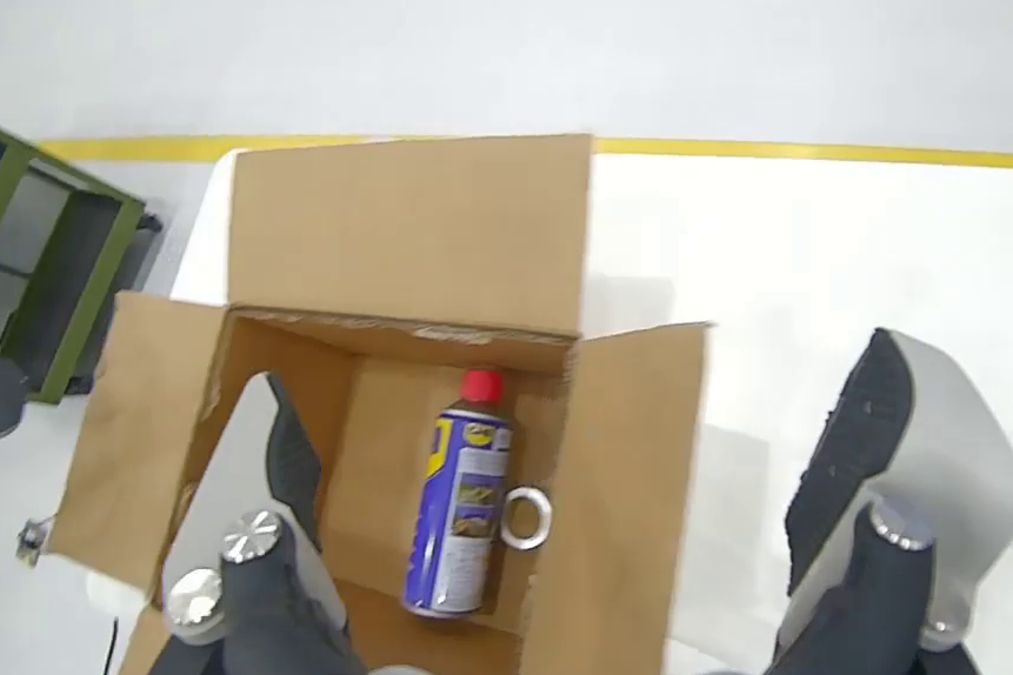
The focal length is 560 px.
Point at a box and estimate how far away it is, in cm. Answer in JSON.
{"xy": [381, 269], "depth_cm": 37.5}
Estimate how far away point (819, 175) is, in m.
0.466
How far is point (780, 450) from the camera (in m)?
0.432
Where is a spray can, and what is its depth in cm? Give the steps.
Position in the image: (465, 468)
Endpoints: (442, 616), (486, 370)
Size in pixels = sqrt((486 - 442)^2 + (616 - 370)^2) = 250 px
Actual size: about 19.2 cm
Distance from the camera = focal length * actual size / size in pixels = 560 * 19.2 / 250 = 43.0 cm
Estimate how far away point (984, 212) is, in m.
0.415
